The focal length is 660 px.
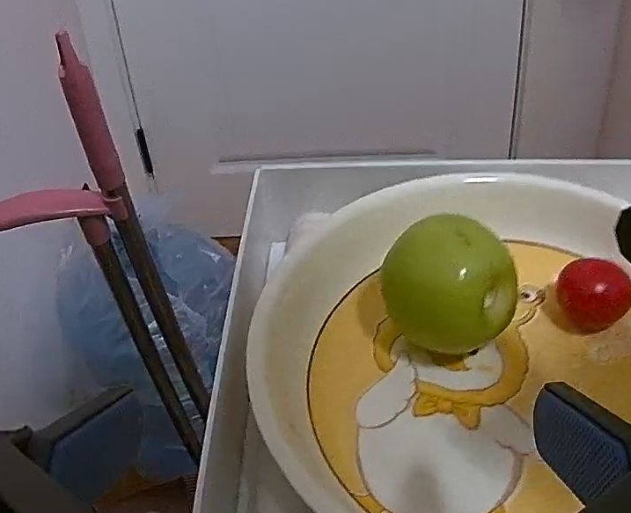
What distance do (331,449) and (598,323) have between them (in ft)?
0.40

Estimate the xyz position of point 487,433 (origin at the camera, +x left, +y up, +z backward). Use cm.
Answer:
(-6.3, -6.6, -23.1)

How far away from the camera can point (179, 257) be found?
0.85m

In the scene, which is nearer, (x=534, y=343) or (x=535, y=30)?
(x=534, y=343)

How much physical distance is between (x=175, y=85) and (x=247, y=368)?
3.660 feet

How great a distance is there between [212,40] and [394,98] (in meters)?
0.37

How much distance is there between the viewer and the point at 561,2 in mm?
1085

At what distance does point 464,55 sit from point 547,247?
970 mm

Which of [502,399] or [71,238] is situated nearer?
[502,399]

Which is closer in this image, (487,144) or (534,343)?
(534,343)

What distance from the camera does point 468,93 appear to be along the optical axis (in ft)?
4.04

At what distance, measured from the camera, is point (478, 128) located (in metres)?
1.28

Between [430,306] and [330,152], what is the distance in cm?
113.6

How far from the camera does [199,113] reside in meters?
1.29

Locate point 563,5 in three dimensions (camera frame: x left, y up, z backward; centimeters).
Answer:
(-45.6, 46.3, -108.8)

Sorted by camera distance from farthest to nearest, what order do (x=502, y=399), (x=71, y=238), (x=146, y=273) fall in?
(x=71, y=238) > (x=146, y=273) > (x=502, y=399)

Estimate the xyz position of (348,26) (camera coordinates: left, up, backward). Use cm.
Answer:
(-5.9, 41.9, -114.8)

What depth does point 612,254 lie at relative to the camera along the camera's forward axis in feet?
0.93

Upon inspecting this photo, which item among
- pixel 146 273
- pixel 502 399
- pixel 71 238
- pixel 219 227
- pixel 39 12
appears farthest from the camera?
pixel 219 227

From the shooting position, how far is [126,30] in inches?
45.70

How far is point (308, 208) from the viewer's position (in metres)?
0.31

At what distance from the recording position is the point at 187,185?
1408 mm

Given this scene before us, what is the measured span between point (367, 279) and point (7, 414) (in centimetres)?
78.3
